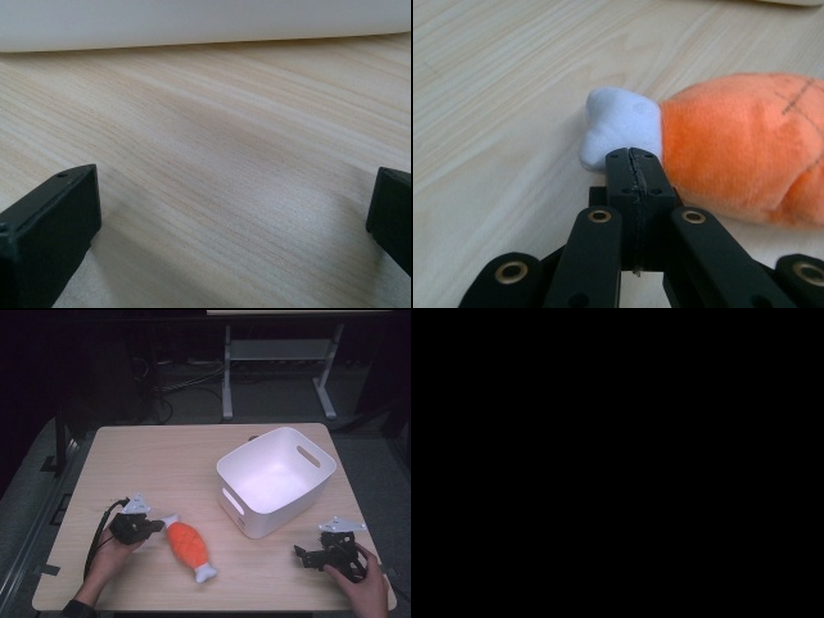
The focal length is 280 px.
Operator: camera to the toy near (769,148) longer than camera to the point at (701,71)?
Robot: No
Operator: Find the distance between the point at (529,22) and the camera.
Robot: Judging by eye, the point at (529,22) is 0.194 meters from the camera.
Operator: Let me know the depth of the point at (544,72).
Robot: Looking through the camera, the point at (544,72) is about 0.175 meters away.
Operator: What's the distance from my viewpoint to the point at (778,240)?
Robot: The point at (778,240) appears at a camera distance of 0.141 meters.
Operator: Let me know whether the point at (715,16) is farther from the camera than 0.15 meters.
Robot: Yes
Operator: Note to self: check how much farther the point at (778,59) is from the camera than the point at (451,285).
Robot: The difference in camera distance, the point at (778,59) minus the point at (451,285), is 0.077 meters.
